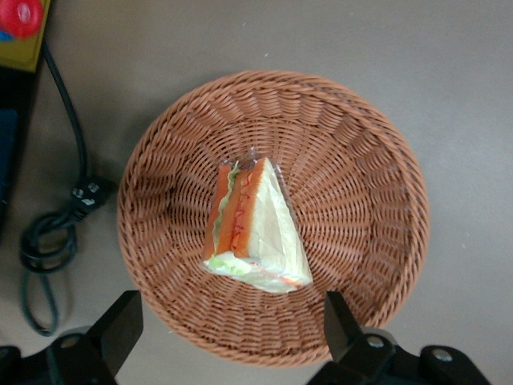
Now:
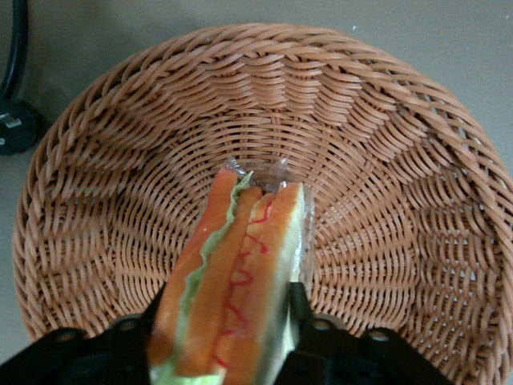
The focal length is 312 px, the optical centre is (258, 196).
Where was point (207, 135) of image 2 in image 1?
[206, 151]
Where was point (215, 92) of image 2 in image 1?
[201, 125]
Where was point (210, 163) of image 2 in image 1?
[213, 166]
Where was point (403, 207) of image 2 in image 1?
[338, 147]
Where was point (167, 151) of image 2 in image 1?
[187, 169]
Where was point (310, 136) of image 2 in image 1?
[265, 128]
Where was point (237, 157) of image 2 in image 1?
[228, 157]
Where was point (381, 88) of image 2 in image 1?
[286, 89]
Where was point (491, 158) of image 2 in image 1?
[358, 101]
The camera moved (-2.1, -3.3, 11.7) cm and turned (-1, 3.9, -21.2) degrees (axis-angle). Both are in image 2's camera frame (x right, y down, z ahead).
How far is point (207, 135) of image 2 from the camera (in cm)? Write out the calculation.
Same point in image 1: (206, 151)
Lens distortion: small
Corrected for the turn = (206, 151) rotated by (1, -3.9, 21.2) degrees = (205, 125)
Disparity in y = 125 − 135 = -10 px
Pixels from centre = 125 − 196 = -71 px
Depth = (focal length × move down − pixels from centre × move ahead) ÷ disparity = (312 × (-3.3) − (-71) × 11.7) ÷ (-10) = (-1029.6 − (-830.7)) ÷ (-10) = -198.9 ÷ (-10) = 19.9 cm
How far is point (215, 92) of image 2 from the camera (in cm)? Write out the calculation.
Same point in image 1: (201, 125)
Lens distortion: small
Corrected for the turn = (201, 125) rotated by (1, -3.9, 21.2) degrees = (210, 98)
Disparity in y = 98 − 92 = 6 px, too small to triangulate
Depth by eye ≈ 17.9 cm
